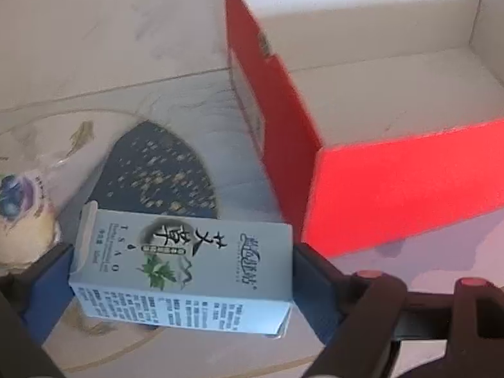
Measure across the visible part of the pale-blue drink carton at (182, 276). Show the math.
Actual span ≈ 3.4 cm
Opposite edges: (176, 328), (190, 217)
Apparent span = √((190 - 176)² + (328 - 217)²) = 112 px
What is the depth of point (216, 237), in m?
0.137
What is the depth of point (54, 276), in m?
0.118
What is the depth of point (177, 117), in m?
0.427
